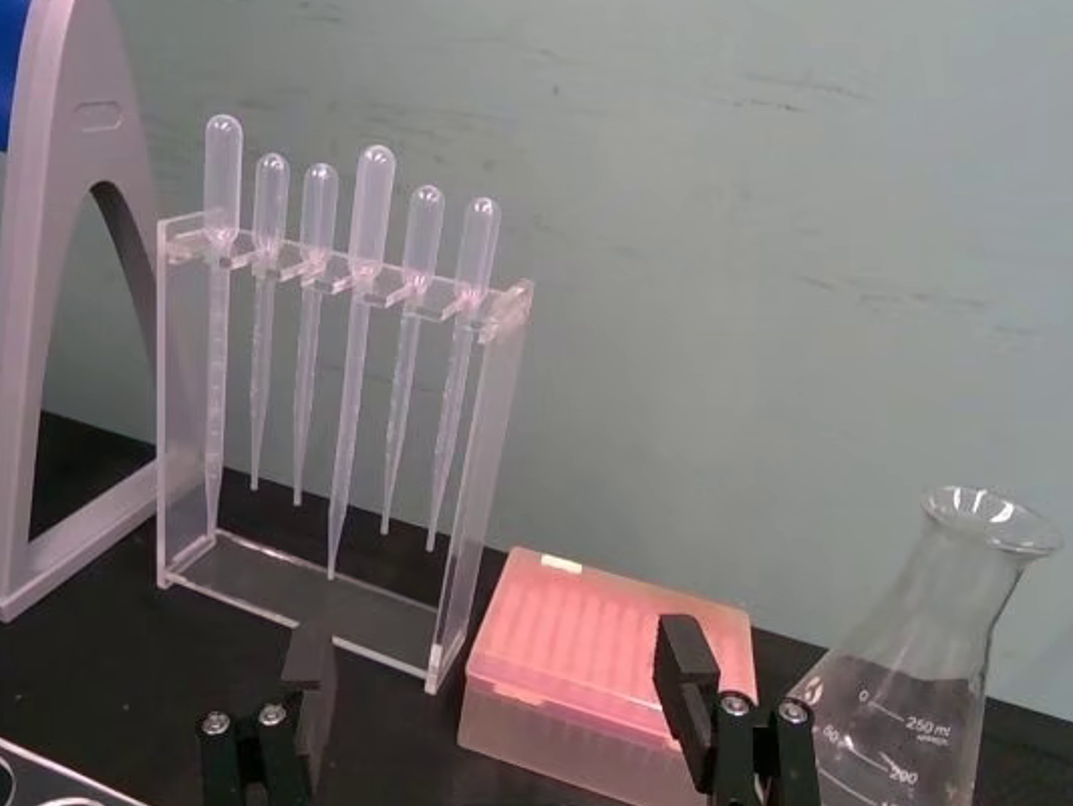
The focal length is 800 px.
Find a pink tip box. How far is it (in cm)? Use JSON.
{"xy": [598, 680], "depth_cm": 31.3}
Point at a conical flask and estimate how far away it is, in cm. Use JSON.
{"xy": [921, 680], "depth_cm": 28.1}
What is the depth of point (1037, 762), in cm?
37.4
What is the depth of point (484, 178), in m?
0.681
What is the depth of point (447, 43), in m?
0.649
